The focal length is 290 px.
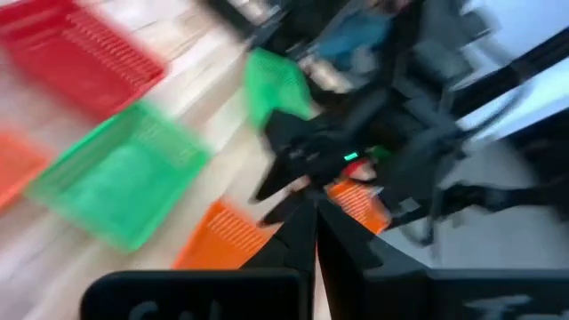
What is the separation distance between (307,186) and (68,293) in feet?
0.84

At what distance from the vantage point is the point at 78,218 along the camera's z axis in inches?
10.74

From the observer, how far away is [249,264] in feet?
0.20

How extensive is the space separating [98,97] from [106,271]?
0.739ft

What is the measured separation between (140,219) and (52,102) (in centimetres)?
17.9

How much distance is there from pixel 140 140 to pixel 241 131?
175 millimetres

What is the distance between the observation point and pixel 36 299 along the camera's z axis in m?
0.26

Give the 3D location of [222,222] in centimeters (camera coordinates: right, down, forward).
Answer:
(-9.1, 8.4, 40.5)

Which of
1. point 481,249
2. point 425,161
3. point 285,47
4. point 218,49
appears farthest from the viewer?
point 481,249

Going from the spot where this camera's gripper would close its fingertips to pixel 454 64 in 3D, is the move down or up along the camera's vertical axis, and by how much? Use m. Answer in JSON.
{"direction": "up", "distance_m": 0.116}

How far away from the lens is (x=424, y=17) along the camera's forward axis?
0.27 meters

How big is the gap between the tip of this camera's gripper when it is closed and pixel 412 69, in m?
0.22

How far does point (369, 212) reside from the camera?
557 millimetres

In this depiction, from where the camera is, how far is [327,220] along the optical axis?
86mm

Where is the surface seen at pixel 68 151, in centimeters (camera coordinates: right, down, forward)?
(-21.2, -1.1, 27.7)

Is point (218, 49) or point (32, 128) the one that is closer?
point (32, 128)

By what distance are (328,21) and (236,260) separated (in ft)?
1.60

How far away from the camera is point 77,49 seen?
392 millimetres

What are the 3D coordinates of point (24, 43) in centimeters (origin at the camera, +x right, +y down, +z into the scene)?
(-31.7, -14.5, 34.5)

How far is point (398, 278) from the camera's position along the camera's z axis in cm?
4.3

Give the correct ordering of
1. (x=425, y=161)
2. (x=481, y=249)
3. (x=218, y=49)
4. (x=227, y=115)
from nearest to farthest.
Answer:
(x=425, y=161) < (x=227, y=115) < (x=218, y=49) < (x=481, y=249)

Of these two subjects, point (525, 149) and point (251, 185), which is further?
point (525, 149)

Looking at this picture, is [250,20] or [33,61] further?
[250,20]

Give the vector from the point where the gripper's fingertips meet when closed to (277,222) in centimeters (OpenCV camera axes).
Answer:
(-2.2, 5.3, 23.9)

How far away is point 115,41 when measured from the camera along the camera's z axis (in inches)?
15.31

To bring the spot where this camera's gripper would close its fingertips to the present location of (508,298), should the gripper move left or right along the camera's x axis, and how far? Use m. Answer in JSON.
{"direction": "right", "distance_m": 0.018}

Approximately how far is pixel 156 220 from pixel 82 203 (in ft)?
0.30
